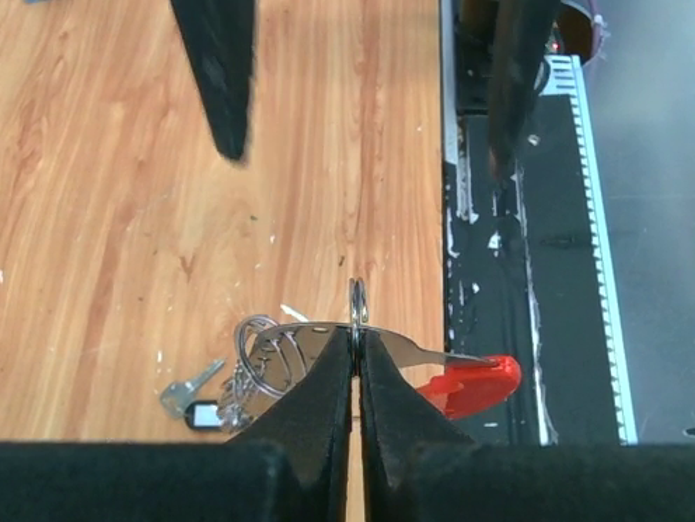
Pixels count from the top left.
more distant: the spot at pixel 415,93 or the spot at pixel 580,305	The spot at pixel 415,93.
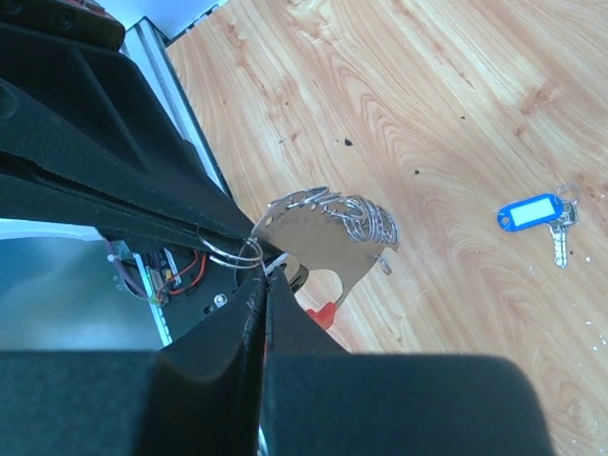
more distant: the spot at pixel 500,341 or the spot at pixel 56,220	The spot at pixel 500,341.
